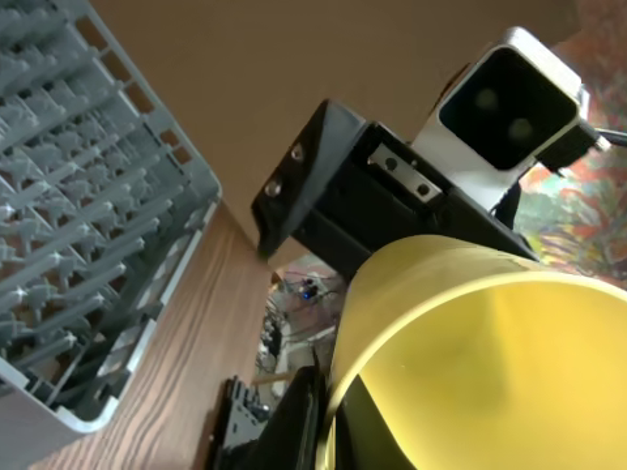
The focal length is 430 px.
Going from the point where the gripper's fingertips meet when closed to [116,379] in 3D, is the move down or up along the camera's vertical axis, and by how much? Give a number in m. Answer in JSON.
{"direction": "down", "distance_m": 0.087}

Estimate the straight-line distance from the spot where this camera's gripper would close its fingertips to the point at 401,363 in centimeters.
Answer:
5.3

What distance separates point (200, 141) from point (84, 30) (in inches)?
11.35

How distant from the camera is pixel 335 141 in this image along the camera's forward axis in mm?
155

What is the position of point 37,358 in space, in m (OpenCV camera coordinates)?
(-0.253, 0.113, 0.395)

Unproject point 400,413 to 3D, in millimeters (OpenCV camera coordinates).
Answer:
(27, 56, 132)

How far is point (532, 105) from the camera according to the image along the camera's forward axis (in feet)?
0.529

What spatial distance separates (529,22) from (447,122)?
75.7 cm

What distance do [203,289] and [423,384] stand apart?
613 mm

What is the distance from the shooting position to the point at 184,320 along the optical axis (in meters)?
0.631

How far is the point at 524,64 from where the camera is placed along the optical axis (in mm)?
155

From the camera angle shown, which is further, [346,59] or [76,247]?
[346,59]

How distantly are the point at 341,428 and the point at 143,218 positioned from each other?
57.7 centimetres

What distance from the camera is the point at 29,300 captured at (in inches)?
16.49

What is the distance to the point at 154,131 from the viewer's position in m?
0.684

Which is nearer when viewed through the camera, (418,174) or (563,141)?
(563,141)

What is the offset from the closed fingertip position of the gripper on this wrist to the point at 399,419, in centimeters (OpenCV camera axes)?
(2.4, 2.3, 3.5)

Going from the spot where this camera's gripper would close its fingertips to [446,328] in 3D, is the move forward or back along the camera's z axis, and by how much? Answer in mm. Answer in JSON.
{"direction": "forward", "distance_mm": 43}

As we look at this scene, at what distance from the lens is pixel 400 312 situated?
0.074 m

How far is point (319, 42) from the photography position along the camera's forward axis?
30.90 inches

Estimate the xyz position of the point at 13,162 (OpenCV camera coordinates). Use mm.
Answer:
(-322, -78, 466)

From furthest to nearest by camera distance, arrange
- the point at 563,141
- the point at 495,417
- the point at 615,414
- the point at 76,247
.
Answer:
the point at 76,247 → the point at 563,141 → the point at 495,417 → the point at 615,414

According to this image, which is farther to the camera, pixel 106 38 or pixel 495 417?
pixel 106 38

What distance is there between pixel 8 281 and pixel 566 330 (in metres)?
0.459

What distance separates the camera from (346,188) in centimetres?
20.1

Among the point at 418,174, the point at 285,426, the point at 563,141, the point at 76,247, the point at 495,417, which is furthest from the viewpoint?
the point at 76,247
